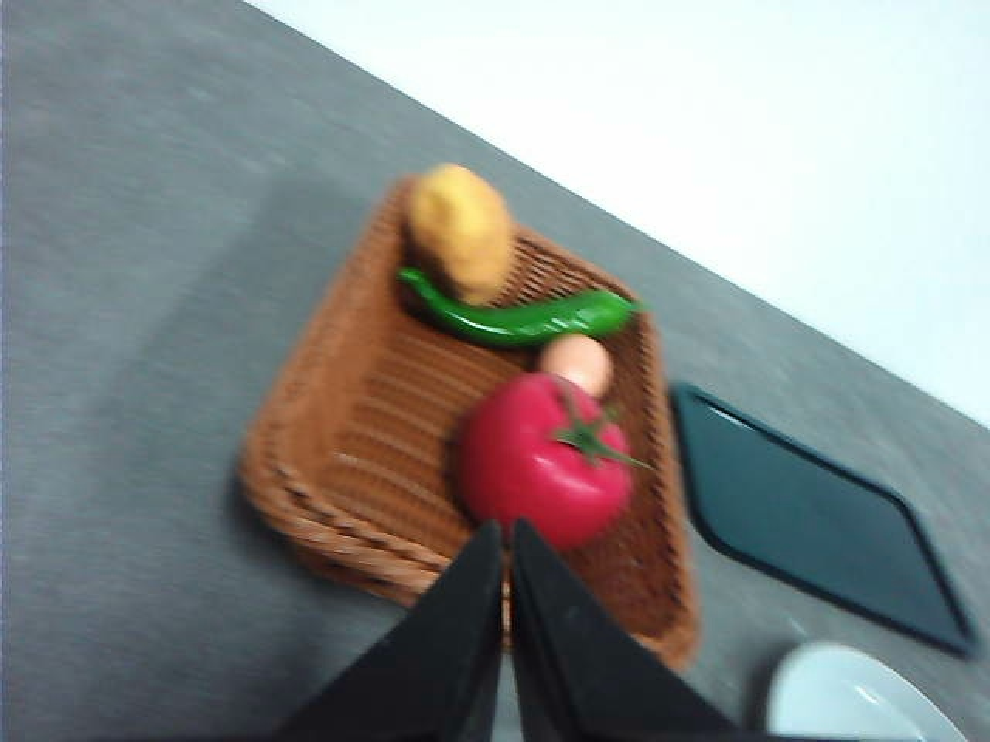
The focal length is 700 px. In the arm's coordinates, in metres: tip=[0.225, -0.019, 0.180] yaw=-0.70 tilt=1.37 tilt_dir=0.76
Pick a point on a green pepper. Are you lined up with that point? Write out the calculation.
Green pepper: pixel (518, 320)
Going straight down, the gripper lands: below the image
Gap right in the image ≈ 0.064 m
Gap up in the image ≈ 0.296 m
Image right, in the arm's axes = (cos(yaw), sin(yaw)) = (cos(-0.70), sin(-0.70)) = (0.765, -0.644)
Image up, in the arm's axes = (-sin(yaw), cos(yaw)) = (0.644, 0.765)
Move = gap right × image right + gap up × image up = 0.064 × (0.765, -0.644) + 0.296 × (0.644, 0.765) = (0.240, 0.185) m
New position = tip + move = (0.225, -0.019) + (0.240, 0.185) = (0.465, 0.166) m
Length of the move = √(0.240² + 0.185²) = 0.303 m
Lined up (within 0.02 m)? 0.303 ≥ 0.02, so no
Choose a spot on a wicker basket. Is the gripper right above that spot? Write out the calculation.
Wicker basket: pixel (333, 449)
Going straight down, the gripper lands: below the image
Gap right in the image ≈ -0.016 m
Gap up in the image ≈ 0.165 m
Image right, in the arm's axes = (cos(yaw), sin(yaw)) = (cos(-0.70), sin(-0.70)) = (0.765, -0.644)
Image up, in the arm's axes = (-sin(yaw), cos(yaw)) = (0.644, 0.765)
Move = gap right × image right + gap up × image up = -0.016 × (0.765, -0.644) + 0.165 × (0.644, 0.765) = (0.094, 0.137) m
New position = tip + move = (0.225, -0.019) + (0.094, 0.137) = (0.319, 0.118) m
Length of the move = √(0.094² + 0.137²) = 0.166 m
Lined up (within 0.02 m)? 0.166 ≥ 0.02, so no
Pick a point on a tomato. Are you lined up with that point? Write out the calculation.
Tomato: pixel (542, 458)
Going straight down, the gripper lands: below the image
Gap right in the image ≈ 0.062 m
Gap up in the image ≈ 0.144 m
Image right, in the arm's axes = (cos(yaw), sin(yaw)) = (cos(-0.70), sin(-0.70)) = (0.765, -0.644)
Image up, in the arm's axes = (-sin(yaw), cos(yaw)) = (0.644, 0.765)
Move = gap right × image right + gap up × image up = 0.062 × (0.765, -0.644) + 0.144 × (0.644, 0.765) = (0.140, 0.070) m
New position = tip + move = (0.225, -0.019) + (0.140, 0.070) = (0.365, 0.051) m
Length of the move = √(0.140² + 0.070²) = 0.157 m
Lined up (within 0.02 m)? 0.157 ≥ 0.02, so no
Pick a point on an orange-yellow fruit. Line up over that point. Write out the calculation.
Orange-yellow fruit: pixel (460, 231)
Going straight down, the gripper lands: below the image
Gap right in the image ≈ 0.003 m
Gap up in the image ≈ 0.277 m
Image right, in the arm's axes = (cos(yaw), sin(yaw)) = (cos(-0.70), sin(-0.70)) = (0.765, -0.644)
Image up, in the arm's axes = (-sin(yaw), cos(yaw)) = (0.644, 0.765)
Move = gap right × image right + gap up × image up = 0.003 × (0.765, -0.644) + 0.277 × (0.644, 0.765) = (0.181, 0.210) m
New position = tip + move = (0.225, -0.019) + (0.181, 0.210) = (0.406, 0.191) m
Length of the move = √(0.181² + 0.210²) = 0.277 m
Lined up to begin with (within 0.02 m)? 0.277 ≥ 0.02, so no
